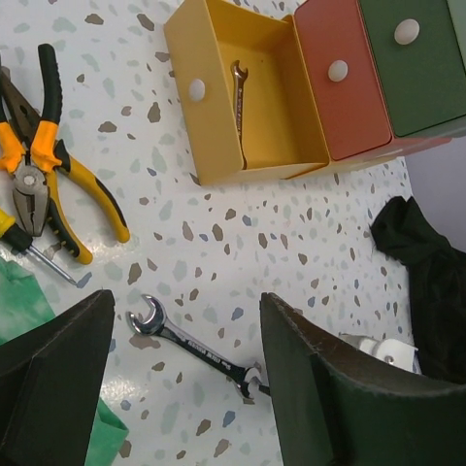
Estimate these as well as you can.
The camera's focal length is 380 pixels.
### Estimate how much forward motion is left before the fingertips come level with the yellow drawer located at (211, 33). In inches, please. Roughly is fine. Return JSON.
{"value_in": 12}

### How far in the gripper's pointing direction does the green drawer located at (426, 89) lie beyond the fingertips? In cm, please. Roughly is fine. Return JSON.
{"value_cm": 25}

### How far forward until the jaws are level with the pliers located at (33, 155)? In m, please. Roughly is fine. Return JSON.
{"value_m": 0.14}

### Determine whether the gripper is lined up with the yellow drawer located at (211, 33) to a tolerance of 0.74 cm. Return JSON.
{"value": false}

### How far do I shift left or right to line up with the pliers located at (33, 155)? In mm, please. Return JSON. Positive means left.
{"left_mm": 116}

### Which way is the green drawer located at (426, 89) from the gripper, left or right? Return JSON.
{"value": "right"}

